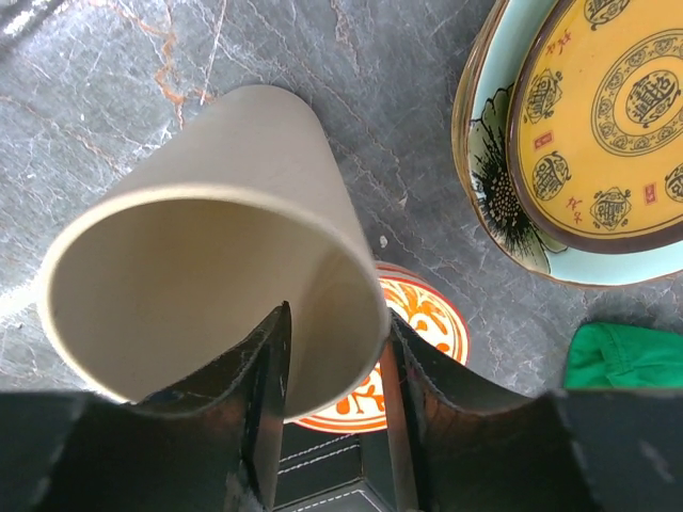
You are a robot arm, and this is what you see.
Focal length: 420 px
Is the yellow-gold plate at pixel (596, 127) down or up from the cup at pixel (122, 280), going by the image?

Up.

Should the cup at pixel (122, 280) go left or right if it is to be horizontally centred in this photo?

Right.

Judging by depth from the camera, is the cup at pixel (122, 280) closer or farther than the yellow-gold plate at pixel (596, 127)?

Closer.

